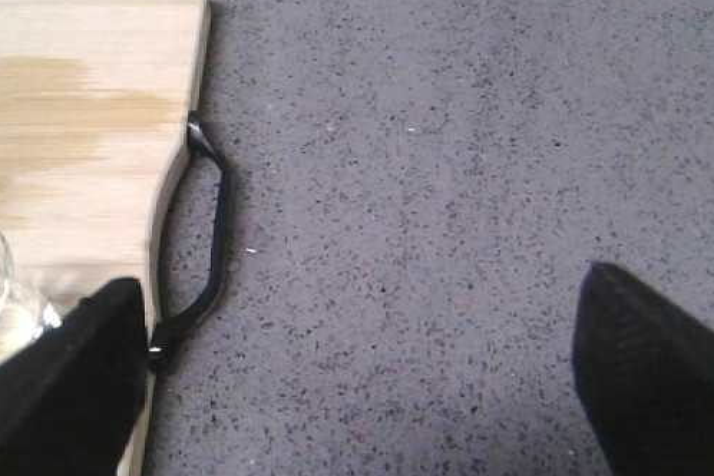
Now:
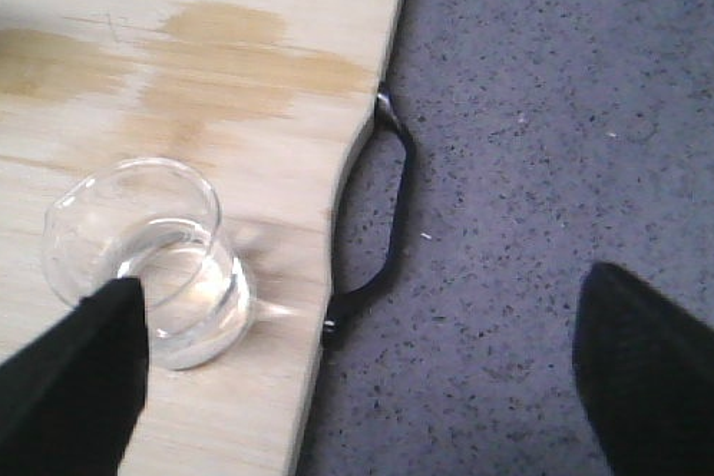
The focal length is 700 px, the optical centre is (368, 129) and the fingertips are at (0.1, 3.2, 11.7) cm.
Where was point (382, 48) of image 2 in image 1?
[188, 79]
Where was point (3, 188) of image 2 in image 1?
out of view
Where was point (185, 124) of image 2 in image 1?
out of view
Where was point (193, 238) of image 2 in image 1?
[7, 294]
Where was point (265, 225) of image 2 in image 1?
[82, 267]
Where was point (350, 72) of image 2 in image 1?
[158, 106]
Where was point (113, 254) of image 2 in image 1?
out of view
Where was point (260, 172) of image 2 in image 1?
[72, 217]
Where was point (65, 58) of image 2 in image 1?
out of view
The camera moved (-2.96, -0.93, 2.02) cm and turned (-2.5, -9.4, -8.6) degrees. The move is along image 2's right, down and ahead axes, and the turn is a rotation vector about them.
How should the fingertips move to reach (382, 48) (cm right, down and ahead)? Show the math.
Same point in image 1: (188, 79)
Lens distortion: small
With the camera's turn undone = (188, 79) rotated by (2.5, 9.4, 8.6) degrees = (317, 33)
Disparity in x = 317 - 382 = -65 px
Pixels from centre = 317 - 368 = -51 px
Depth = (focal length * move right - pixels from centre * move ahead) / disparity = (700 * (-2.96) - (-51) * 2.02) / (-65) = (-2072 - (-103.02)) / (-65) = -1968.98 / (-65) = 30.3 cm
Right of the camera = (x - centre x) * depth / focal length = (382 - 368) * 30.3 / 700 = 0.6 cm
Down from the camera = (y - centre y) * depth / focal length = (48 - 129) * 30.3 / 700 = -3.5 cm
From the fingertips = (right, down, depth) - fingertips = (0.6, -3.5, 30.3) - (0.1, 3.2, 11.7) = (0.5, -6.7, 18.6) cm
Would the fingertips close on that exact spot? no
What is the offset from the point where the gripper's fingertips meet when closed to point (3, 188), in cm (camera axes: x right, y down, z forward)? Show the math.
Same point in image 1: out of view, so can't triangulate
Estimated depth ≈ 27.2 cm
Right of the camera ≈ -14.0 cm
Down from the camera ≈ 2.3 cm
From the fingertips = (right, down, depth) - fingertips = (-14.0, 2.3, 27.2) - (0.1, 3.2, 11.7) = (-14.1, -0.9, 15.5) cm
Would the fingertips close on that exact spot? no
